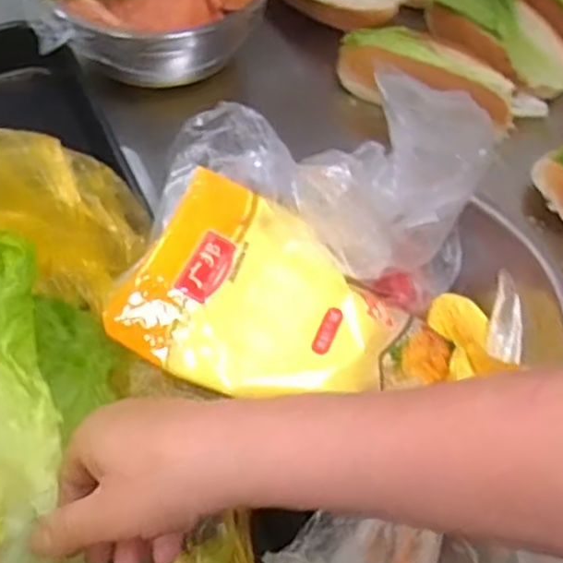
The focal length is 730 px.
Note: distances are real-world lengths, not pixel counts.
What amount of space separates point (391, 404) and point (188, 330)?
160 mm

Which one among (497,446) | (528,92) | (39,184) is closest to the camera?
(497,446)

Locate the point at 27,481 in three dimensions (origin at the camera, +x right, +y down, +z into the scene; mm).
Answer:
(-127, 100, 366)

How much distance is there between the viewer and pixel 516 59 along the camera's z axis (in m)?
0.72

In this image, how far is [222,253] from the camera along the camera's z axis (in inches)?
17.25

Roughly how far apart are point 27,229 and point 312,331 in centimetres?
17.3

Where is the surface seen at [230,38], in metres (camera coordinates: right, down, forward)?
(-0.046, -0.219, 0.646)

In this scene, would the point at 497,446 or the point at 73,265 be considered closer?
the point at 497,446

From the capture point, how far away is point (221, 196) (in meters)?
0.46

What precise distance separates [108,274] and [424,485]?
25.2 cm

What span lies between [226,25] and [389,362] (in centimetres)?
34.8

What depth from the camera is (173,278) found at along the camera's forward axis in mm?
424

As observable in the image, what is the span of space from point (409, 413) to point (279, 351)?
0.15 m

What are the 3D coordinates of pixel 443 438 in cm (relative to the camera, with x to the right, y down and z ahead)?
(6.0, 5.8, 28.0)

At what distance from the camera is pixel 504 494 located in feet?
0.89

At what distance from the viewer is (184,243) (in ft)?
1.43

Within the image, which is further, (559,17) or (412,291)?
(559,17)

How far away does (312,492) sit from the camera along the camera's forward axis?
0.938ft

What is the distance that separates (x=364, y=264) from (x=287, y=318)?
6.2cm

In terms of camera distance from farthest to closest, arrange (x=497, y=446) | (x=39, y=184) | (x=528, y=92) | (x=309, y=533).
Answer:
1. (x=528, y=92)
2. (x=39, y=184)
3. (x=309, y=533)
4. (x=497, y=446)

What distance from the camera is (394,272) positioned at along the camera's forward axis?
1.607 feet

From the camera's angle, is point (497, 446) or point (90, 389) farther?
point (90, 389)

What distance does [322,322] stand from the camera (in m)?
0.43
